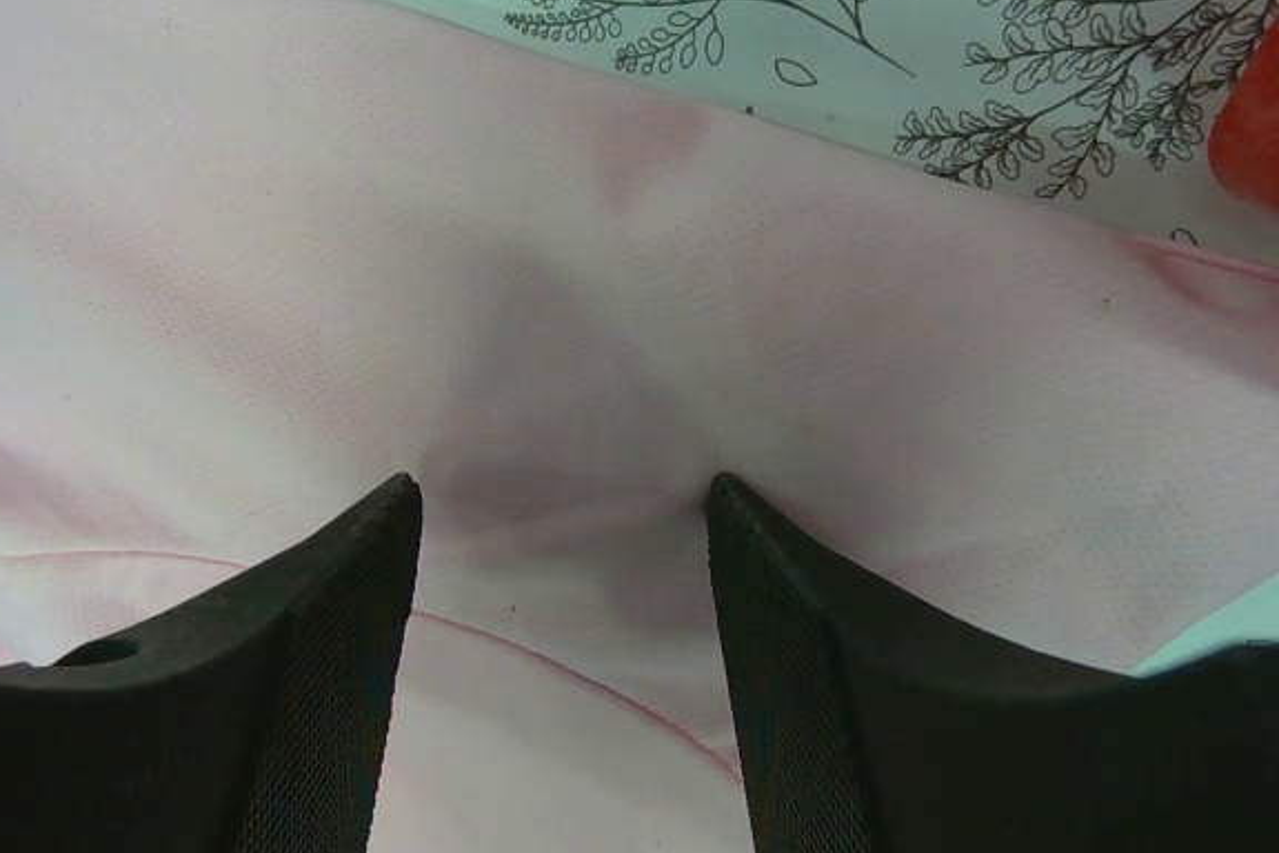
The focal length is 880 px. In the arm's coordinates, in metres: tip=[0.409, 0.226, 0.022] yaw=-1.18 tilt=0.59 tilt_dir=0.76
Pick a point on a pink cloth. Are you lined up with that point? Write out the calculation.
Pink cloth: at (225, 249)
Where the gripper would land: (568, 481)
Error right in the picture ≈ -0.063 m
Error up in the picture ≈ 0.039 m
Picture right, in the arm's axes = (cos(yaw), sin(yaw)) = (cos(-1.18), sin(-1.18)) = (0.381, -0.925)
Picture up, in the arm's axes = (-sin(yaw), cos(yaw)) = (0.925, 0.381)
Move = error right × picture right + error up × picture up = -0.063 × (0.381, -0.925) + 0.039 × (0.925, 0.381) = (0.012, 0.073) m
New position = tip + move = (0.409, 0.226) + (0.012, 0.073) = (0.421, 0.299) m
Length of the move = √(0.012² + 0.073²) = 0.074 m
Lined up (within 0.02 m)? 0.074 ≥ 0.02, so no
